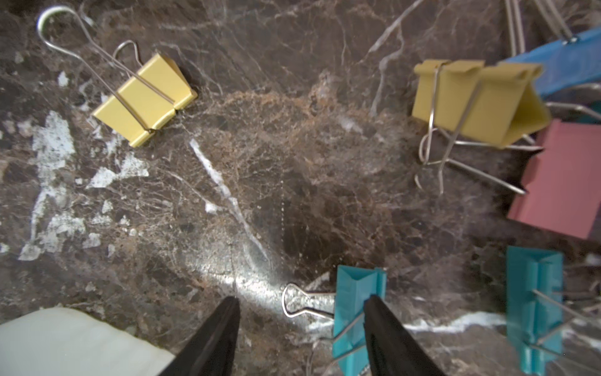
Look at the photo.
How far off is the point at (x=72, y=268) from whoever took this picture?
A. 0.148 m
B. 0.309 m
A. 0.148 m
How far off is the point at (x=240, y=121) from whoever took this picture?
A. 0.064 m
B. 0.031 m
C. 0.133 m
C. 0.133 m
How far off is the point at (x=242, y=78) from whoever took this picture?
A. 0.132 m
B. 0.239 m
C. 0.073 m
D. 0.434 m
A. 0.132 m
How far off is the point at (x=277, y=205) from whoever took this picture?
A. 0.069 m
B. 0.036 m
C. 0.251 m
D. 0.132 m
D. 0.132 m
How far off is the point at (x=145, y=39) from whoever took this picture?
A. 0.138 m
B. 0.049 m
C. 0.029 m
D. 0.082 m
A. 0.138 m
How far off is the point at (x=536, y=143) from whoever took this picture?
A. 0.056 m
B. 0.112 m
B. 0.112 m
